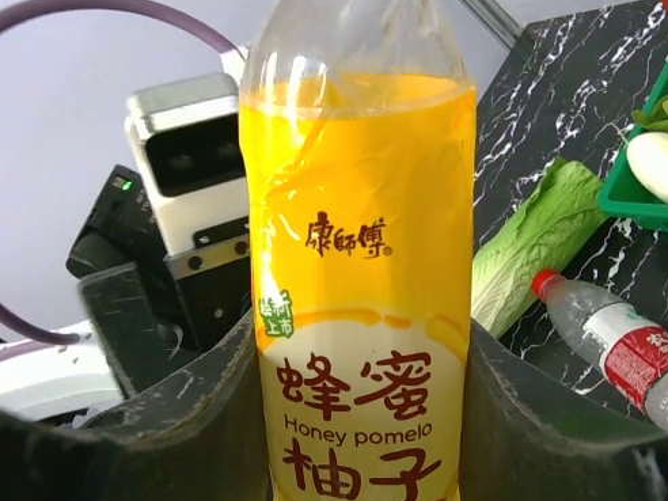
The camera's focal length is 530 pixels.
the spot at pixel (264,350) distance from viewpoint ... 10.8 cm
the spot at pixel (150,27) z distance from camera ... 74.3 cm
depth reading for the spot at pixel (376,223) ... 9.4 cm
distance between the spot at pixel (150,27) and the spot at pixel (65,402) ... 55.3 cm
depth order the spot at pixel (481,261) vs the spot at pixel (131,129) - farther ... the spot at pixel (481,261)
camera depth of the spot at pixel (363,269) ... 9.6 cm
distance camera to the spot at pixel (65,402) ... 37.6 cm
